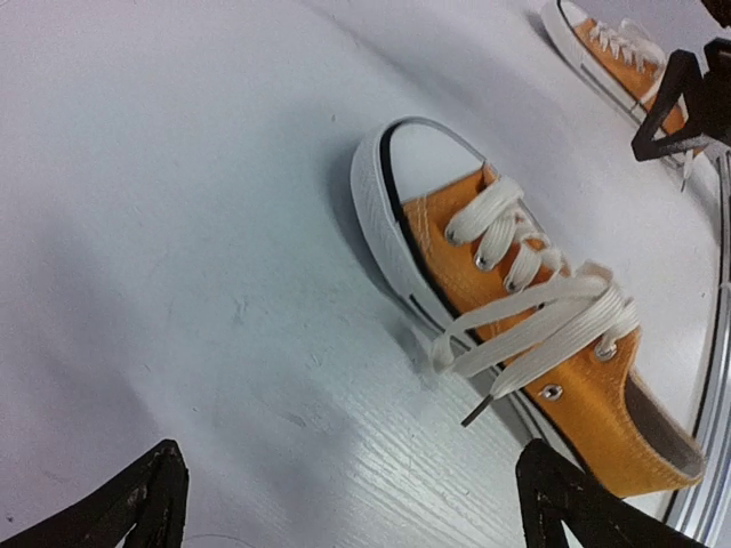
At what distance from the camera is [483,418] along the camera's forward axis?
0.596ft

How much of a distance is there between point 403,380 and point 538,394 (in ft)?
0.211

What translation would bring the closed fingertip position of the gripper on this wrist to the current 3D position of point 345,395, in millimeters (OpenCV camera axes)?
(-5, 6, 76)

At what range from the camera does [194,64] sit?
213 mm

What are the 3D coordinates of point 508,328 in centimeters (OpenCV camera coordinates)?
(6.6, 2.6, 15.7)

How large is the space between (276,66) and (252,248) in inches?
5.13

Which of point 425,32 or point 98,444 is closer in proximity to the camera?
point 98,444

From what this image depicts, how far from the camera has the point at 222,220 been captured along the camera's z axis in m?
0.183

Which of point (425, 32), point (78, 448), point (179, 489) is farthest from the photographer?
point (425, 32)

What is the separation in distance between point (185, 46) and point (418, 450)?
281 millimetres

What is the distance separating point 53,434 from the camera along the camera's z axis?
12.6 cm

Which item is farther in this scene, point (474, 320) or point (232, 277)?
point (232, 277)

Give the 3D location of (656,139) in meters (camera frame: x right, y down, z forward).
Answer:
(0.190, -0.080, 0.186)

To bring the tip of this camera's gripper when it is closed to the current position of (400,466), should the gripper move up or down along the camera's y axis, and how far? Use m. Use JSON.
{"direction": "down", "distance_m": 0.040}

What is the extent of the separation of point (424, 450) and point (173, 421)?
0.378ft

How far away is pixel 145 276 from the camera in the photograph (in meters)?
0.163

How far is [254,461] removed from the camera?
0.487ft

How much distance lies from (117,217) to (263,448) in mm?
131

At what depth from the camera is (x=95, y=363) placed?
0.470 ft

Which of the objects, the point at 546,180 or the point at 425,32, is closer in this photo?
the point at 546,180

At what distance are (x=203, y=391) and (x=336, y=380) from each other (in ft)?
0.195

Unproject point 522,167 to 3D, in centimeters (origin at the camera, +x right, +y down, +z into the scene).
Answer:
(11.9, -7.1, 25.4)

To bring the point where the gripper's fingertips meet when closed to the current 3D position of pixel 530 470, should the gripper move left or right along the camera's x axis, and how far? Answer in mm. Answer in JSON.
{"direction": "right", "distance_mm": 46}

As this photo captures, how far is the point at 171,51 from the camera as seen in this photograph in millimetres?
213

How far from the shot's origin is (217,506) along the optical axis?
13.7cm

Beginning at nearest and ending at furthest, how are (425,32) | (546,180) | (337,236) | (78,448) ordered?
1. (78,448)
2. (337,236)
3. (546,180)
4. (425,32)

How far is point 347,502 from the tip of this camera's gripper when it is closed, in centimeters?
7.9
